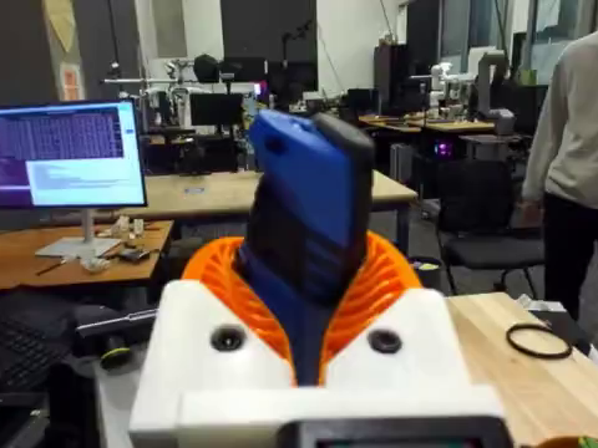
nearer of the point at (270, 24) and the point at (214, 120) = point at (214, 120)
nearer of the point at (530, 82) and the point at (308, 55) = point at (530, 82)
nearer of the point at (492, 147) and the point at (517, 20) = point at (492, 147)
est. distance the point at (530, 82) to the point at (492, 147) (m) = 1.21
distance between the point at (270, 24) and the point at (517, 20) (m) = 3.10
